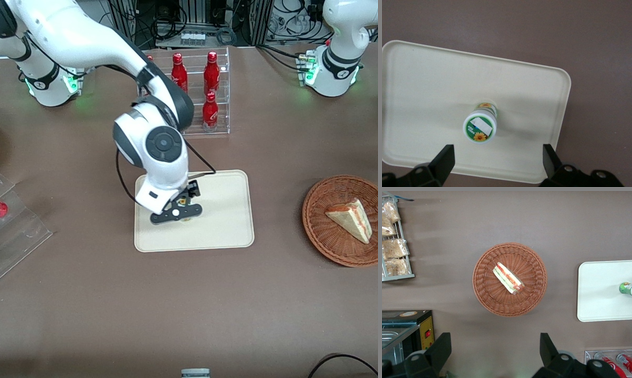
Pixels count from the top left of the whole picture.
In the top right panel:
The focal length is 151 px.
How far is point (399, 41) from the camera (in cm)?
28.8
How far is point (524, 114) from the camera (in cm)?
32.8
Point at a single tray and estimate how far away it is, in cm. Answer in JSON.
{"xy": [417, 77], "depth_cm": 30.8}
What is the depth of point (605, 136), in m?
0.34
